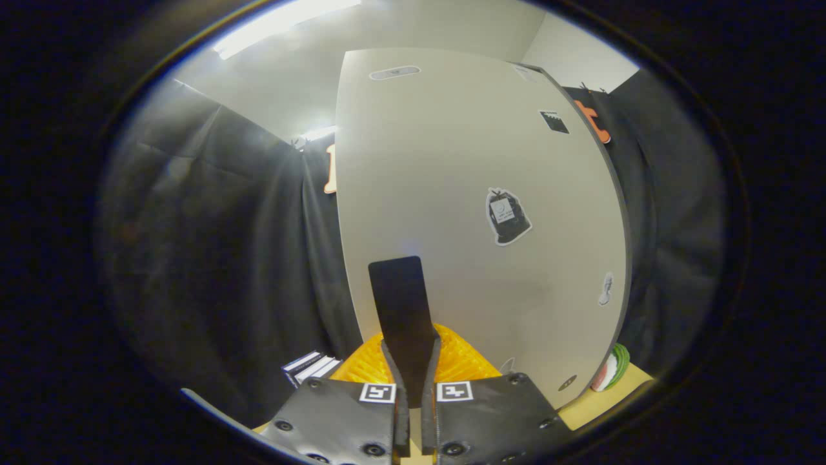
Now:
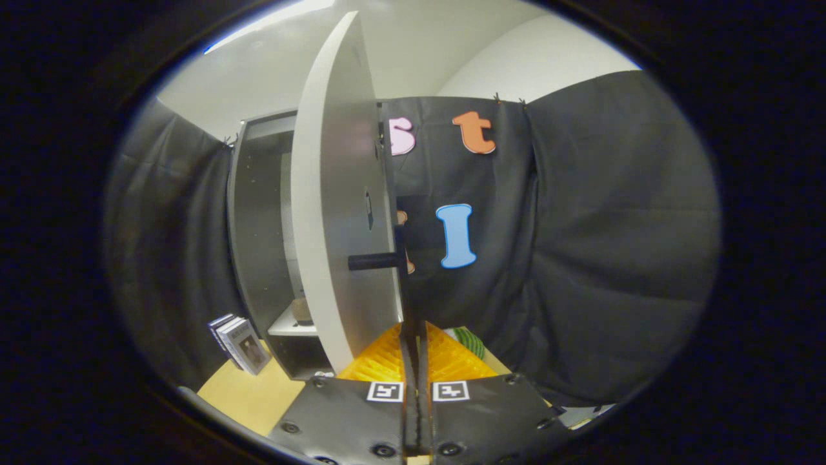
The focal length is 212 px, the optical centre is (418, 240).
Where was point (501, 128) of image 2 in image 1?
[605, 117]
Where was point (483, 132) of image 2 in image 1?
[594, 121]
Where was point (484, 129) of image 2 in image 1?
[593, 118]
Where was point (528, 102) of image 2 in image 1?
[609, 91]
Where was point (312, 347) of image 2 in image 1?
hidden
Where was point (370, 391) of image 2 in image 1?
on the gripper
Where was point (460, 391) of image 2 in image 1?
on the gripper
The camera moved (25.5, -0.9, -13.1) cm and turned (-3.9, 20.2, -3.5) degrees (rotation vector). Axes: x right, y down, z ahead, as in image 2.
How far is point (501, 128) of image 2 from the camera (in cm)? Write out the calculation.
In image 1: (605, 117)
Lens distortion: too large to triangulate
Depth by eye ≈ 77.6 cm
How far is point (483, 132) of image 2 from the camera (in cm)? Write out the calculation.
In image 1: (594, 121)
Lens distortion: too large to triangulate
Depth by eye ≈ 78.2 cm
